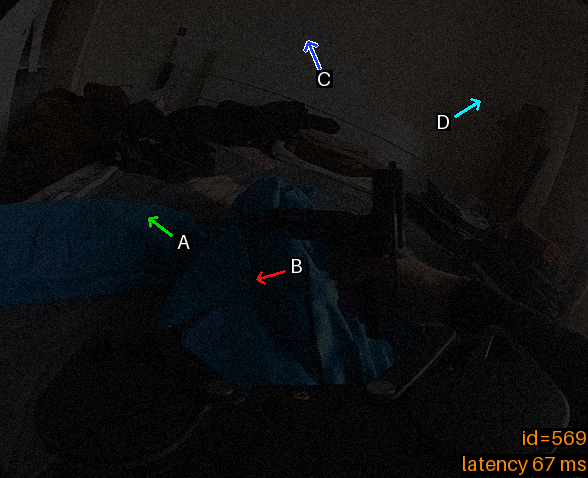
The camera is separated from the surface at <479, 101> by 1.63 meters.
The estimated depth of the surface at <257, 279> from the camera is 0.31 meters.
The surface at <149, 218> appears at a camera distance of 0.34 meters.
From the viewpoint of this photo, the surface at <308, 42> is 1.41 meters away.
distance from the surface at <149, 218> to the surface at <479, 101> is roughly 2.34 meters
